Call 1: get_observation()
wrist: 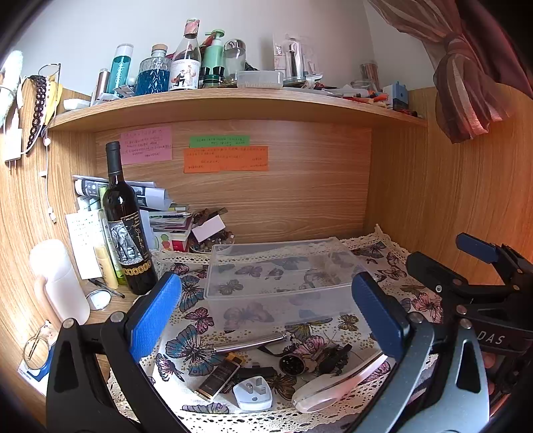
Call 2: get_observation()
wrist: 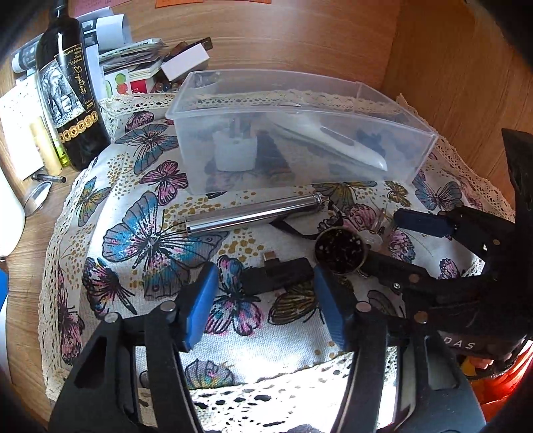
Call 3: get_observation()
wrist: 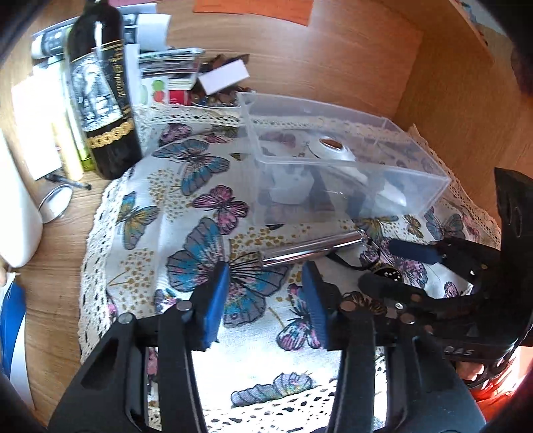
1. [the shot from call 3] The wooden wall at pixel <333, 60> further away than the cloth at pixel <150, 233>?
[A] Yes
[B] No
A
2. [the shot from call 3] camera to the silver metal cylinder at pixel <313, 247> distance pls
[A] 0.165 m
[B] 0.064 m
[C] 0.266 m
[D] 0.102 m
A
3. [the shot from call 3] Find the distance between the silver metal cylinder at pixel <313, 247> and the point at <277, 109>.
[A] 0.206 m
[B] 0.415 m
A
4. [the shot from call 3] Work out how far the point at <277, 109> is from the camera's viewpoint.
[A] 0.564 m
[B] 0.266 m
B
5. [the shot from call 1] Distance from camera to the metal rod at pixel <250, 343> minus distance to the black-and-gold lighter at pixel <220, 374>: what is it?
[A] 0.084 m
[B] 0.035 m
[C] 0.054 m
C
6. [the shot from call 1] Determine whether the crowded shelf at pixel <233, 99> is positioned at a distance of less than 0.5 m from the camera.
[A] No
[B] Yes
B
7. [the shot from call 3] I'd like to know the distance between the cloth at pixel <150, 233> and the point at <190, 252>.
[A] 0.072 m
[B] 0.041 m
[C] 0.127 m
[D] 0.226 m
B
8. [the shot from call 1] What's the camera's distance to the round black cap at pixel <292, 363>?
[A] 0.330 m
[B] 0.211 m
B
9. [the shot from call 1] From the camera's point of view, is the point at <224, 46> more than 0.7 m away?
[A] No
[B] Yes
A
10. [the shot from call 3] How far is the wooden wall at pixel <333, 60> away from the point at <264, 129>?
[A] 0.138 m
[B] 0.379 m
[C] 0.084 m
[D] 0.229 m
D
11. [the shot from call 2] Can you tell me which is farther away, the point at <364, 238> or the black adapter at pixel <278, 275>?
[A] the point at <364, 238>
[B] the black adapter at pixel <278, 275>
A
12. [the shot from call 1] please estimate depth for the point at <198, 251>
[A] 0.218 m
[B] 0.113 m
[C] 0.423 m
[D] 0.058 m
C
